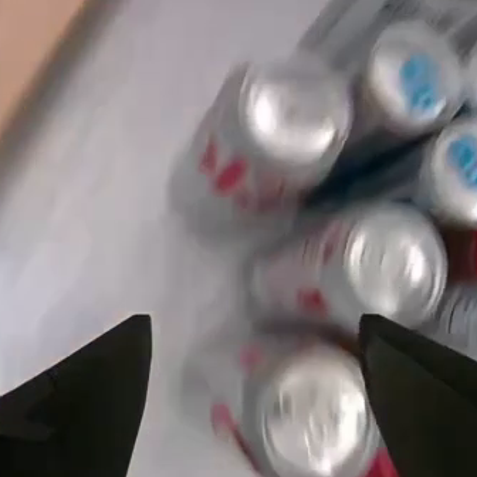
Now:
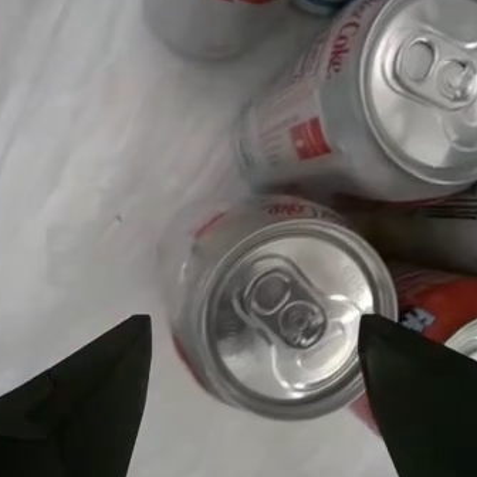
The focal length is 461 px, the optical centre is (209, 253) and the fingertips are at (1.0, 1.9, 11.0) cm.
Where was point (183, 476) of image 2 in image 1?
out of view
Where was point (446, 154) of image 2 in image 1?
[396, 305]
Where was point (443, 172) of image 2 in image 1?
[397, 316]
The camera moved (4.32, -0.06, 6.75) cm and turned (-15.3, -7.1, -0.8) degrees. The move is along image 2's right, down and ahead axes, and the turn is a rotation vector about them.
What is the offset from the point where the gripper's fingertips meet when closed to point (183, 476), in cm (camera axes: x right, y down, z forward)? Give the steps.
Match in image 1: out of view, so can't triangulate
Depth ~ 23.8 cm
Right of the camera = (x - centre x) * depth / focal length = (183 - 209) * 23.8 / 461 = -1.3 cm
Down from the camera = (y - centre y) * depth / focal length = (476 - 253) * 23.8 / 461 = 11.5 cm
From the fingertips = (right, down, depth) - fingertips = (-1.3, 11.5, 23.8) - (1.0, 1.9, 11.0) = (-2.3, 9.6, 12.8) cm
Is that point where the fingertips would close? no
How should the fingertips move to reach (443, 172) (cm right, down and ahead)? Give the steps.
Match in image 1: (397, 316)
Lens distortion: small, but the point shifts too little to triangulate reliably
Depth ~ 11.9 cm
Right of the camera = (x - centre x) * depth / focal length = (443 - 209) * 11.9 / 461 = 6.0 cm
Down from the camera = (y - centre y) * depth / focal length = (172 - 253) * 11.9 / 461 = -2.1 cm
From the fingertips = (right, down, depth) - fingertips = (6.0, -2.1, 11.9) - (1.0, 1.9, 11.0) = (5.0, -4.0, 0.9) cm
Is that point where the fingertips would close? no
